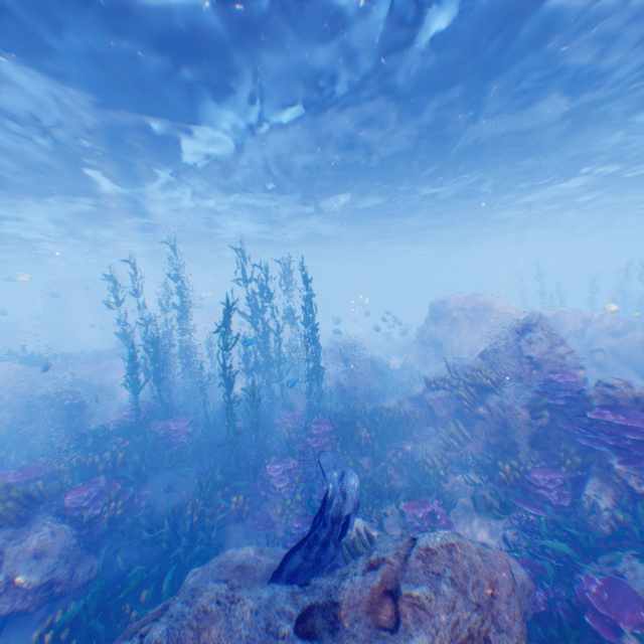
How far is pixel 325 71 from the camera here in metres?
9.95

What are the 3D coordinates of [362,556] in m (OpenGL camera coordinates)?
(0.60, -3.49, -4.78)

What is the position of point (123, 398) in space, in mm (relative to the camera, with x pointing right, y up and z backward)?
(-12720, -4927, -20609)

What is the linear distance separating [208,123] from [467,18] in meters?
8.98

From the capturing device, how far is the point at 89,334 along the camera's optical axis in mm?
38625

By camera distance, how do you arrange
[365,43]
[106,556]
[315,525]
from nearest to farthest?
[315,525], [106,556], [365,43]

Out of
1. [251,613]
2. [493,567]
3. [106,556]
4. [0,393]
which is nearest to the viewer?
[251,613]

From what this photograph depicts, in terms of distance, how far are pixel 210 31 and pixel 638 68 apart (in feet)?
45.1

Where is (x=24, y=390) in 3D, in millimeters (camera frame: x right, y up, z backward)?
(-15583, -3612, -16875)

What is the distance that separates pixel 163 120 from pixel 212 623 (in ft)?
47.2

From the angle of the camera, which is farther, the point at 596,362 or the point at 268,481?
the point at 596,362

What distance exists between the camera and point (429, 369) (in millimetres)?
19516

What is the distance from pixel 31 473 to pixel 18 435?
708 centimetres

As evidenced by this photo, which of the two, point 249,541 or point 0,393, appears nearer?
point 249,541

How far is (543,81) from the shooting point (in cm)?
1109

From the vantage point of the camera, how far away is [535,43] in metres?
9.38

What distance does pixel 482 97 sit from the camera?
11.8 meters

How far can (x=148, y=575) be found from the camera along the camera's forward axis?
23.0 feet

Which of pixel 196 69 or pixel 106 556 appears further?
pixel 196 69

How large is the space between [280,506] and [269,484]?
77 cm

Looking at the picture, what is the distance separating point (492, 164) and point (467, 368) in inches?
522

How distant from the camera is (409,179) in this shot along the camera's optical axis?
64.2ft

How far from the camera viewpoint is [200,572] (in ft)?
20.9
